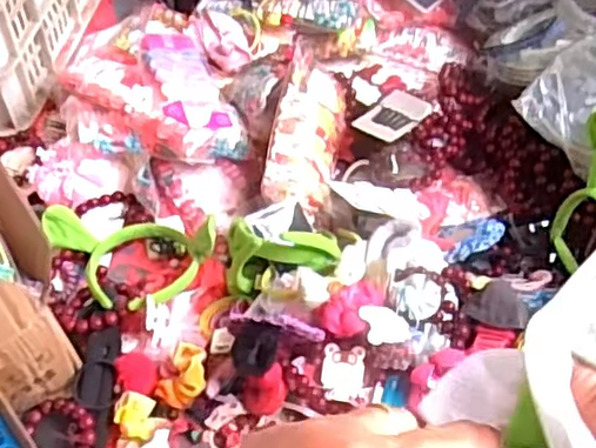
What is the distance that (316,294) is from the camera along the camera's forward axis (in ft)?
2.493

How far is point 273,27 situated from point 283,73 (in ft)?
0.216

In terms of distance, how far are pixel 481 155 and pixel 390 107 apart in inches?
5.33

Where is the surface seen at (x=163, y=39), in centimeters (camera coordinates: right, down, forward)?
(-16.7, -23.1, 95.6)

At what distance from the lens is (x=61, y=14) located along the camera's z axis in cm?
106.1

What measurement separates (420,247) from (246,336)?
232 mm

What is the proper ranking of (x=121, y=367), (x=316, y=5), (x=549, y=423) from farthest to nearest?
(x=316, y=5)
(x=121, y=367)
(x=549, y=423)

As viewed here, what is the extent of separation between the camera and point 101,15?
3.819 ft

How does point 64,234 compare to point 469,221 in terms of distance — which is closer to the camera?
point 64,234

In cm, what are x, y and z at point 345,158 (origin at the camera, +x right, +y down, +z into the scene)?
(6.2, -8.6, 100.5)

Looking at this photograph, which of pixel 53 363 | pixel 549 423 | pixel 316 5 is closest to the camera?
pixel 549 423

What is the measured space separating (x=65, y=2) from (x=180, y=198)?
1.149 feet

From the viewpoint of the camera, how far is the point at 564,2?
36.73 inches

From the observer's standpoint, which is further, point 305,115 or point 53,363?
point 305,115

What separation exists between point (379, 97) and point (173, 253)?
1.135ft

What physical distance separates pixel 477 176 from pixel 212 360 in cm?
43.2

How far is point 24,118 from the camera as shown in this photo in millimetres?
1008

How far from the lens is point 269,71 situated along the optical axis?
1.029 m

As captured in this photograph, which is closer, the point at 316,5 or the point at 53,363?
the point at 53,363

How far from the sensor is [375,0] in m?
1.082

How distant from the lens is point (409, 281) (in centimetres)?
79.7

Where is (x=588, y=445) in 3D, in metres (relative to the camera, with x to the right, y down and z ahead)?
(0.103, 0.079, 0.274)

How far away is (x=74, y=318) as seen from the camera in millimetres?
838
